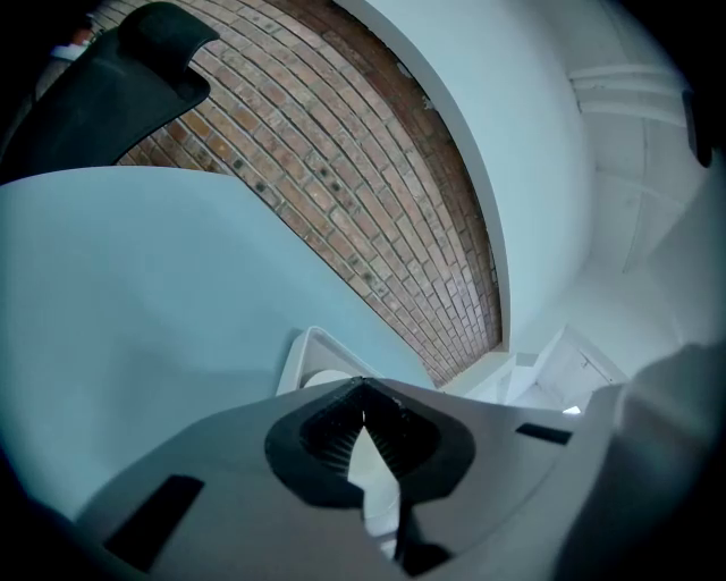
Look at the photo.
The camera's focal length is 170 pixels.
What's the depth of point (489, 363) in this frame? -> 150.3 centimeters
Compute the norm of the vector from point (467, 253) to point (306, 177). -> 86.1 centimeters
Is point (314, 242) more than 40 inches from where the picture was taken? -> no
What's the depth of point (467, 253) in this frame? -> 84.6 centimeters
